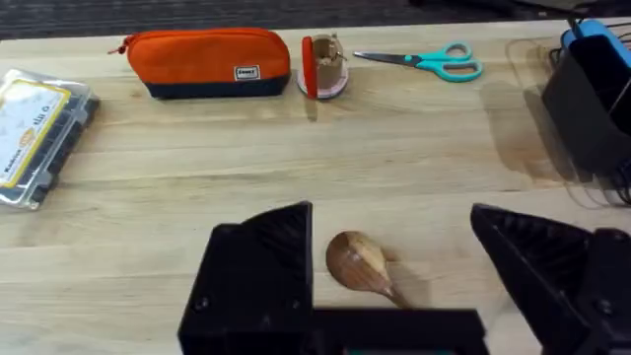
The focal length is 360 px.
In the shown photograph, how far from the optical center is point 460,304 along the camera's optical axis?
457 mm

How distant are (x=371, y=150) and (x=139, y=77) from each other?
0.36m

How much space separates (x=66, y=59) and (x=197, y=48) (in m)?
0.27

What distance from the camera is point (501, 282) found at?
465mm

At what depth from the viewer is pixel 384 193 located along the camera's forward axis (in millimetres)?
510

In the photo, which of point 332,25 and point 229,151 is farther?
point 332,25

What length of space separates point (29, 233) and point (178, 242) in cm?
20.4

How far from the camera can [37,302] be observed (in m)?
0.45

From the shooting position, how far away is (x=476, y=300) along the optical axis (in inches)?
18.03

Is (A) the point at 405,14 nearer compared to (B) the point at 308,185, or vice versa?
(B) the point at 308,185

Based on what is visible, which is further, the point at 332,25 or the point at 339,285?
the point at 332,25

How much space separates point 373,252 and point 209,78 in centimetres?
34.4

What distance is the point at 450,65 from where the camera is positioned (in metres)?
0.59

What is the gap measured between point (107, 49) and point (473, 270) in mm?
665

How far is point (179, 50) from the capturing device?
499 mm

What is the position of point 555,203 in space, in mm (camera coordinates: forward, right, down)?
(507, 343, 32)

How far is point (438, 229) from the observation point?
492 mm

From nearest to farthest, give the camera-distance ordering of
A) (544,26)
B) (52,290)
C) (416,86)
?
(52,290) → (416,86) → (544,26)

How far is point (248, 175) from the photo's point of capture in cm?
52.0

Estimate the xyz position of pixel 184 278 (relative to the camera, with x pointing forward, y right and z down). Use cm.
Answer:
(46.5, -16.5, 12.6)

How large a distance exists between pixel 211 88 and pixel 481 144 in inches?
16.48

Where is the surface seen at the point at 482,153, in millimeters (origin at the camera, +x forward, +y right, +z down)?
(536, 253, -42)

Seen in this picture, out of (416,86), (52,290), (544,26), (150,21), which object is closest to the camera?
(52,290)
